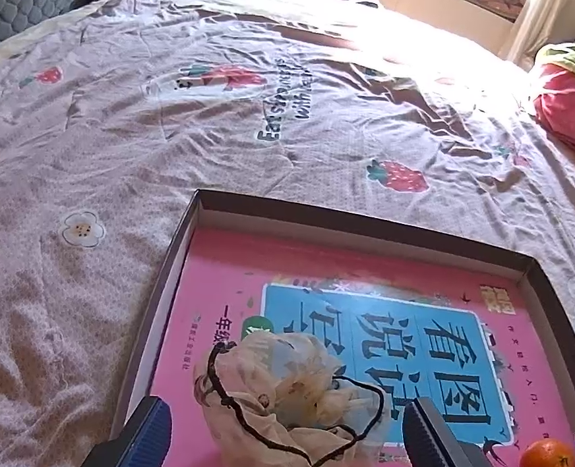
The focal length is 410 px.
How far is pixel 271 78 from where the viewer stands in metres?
0.548

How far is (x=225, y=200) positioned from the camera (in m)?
0.307

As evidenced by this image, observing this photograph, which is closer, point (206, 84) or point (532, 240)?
point (532, 240)

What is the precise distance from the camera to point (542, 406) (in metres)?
0.231

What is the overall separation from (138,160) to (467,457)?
1.122 ft

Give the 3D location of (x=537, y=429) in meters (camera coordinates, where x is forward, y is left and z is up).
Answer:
(0.216, -0.173, -0.127)

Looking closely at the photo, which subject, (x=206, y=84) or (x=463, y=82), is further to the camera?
(x=463, y=82)

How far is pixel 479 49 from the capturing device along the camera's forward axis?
1.293m

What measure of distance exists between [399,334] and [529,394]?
0.363 feet

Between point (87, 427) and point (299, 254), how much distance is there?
0.628 ft

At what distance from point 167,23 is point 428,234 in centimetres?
64.0

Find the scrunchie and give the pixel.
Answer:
(293, 425)

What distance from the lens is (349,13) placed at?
117.5cm

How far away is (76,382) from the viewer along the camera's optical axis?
19.5 cm

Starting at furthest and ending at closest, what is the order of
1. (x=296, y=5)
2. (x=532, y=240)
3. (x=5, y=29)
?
(x=296, y=5), (x=5, y=29), (x=532, y=240)

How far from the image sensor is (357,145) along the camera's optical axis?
456mm

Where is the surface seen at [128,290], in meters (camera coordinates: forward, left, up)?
(0.250, 0.104, -0.035)

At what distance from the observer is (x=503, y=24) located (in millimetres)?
2377
